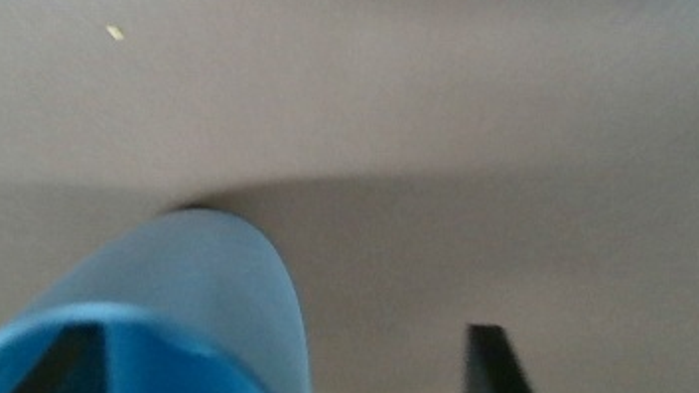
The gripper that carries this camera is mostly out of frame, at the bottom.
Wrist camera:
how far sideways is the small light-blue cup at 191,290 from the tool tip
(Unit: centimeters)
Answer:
Left by 2.2 cm.
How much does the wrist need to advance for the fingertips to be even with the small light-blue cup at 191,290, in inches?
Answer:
About 0.5 in.
